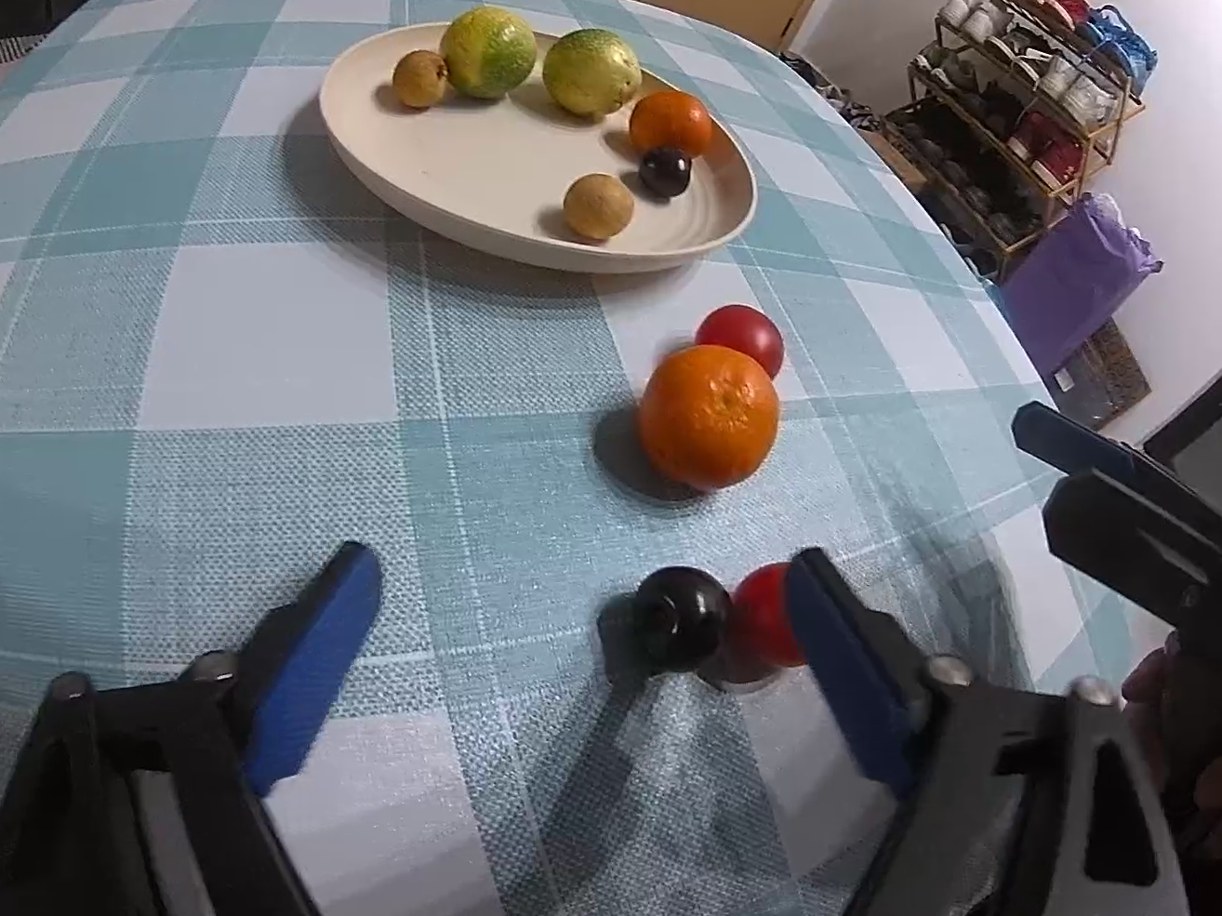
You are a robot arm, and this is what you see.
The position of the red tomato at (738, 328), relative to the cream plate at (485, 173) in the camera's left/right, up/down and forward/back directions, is 9.0 centimeters right, 7.0 centimeters down and 4.2 centimeters back.
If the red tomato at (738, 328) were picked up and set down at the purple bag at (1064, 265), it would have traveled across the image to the right.
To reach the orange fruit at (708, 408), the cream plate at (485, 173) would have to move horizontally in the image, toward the right.
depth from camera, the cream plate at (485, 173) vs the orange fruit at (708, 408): farther
